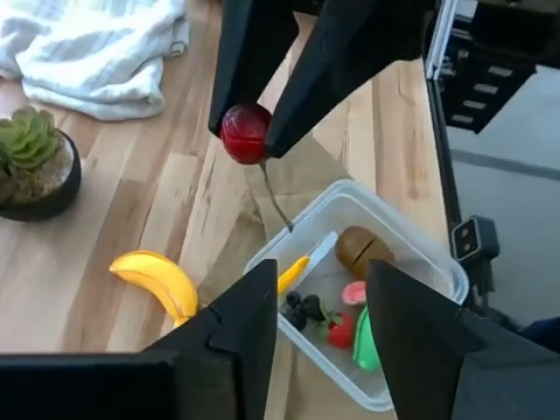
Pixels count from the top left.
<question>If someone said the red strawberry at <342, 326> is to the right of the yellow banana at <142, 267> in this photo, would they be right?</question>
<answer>yes</answer>
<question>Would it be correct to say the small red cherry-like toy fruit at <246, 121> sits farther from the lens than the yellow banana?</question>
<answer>no</answer>
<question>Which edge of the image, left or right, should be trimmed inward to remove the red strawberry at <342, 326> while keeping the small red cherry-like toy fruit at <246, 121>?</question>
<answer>right</answer>
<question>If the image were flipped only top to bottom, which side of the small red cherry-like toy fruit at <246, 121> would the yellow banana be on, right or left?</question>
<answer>left</answer>
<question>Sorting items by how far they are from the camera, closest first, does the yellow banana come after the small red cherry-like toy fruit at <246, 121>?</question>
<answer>yes</answer>
